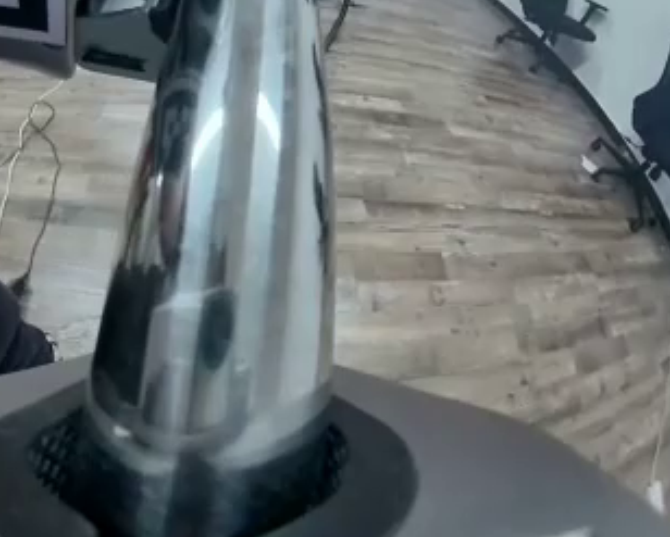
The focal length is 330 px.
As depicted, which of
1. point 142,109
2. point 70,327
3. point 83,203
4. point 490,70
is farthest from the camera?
point 490,70

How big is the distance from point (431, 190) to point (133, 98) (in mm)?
1256

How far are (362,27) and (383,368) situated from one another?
1947mm

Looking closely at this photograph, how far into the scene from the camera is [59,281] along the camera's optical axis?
69.5 centimetres

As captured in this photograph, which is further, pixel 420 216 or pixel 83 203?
pixel 420 216

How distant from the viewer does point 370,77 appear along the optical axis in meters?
1.563

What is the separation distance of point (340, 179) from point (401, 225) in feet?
0.877

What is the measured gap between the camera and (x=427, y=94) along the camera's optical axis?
5.425 feet

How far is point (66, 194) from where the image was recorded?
0.771 metres

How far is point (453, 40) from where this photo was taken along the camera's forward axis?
2.146 m

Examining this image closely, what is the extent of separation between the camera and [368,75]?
61.76 inches

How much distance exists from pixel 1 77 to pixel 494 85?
284.7 centimetres

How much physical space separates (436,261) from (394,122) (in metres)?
0.665

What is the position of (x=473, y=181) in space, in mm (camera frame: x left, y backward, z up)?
(-611, -1460, 345)

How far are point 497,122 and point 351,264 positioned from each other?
1.339m

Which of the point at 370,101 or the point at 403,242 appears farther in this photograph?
the point at 370,101

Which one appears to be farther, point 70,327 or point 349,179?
point 349,179

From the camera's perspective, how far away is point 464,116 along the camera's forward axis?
65.87 inches

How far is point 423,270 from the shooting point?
1166mm

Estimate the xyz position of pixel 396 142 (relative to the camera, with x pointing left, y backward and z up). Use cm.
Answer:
(-28.5, -139.2, 51.5)

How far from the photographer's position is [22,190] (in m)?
0.707

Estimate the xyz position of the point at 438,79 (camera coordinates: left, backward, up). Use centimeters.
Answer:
(-66.1, -177.5, 102.0)

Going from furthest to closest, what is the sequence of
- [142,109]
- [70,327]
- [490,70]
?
1. [490,70]
2. [142,109]
3. [70,327]
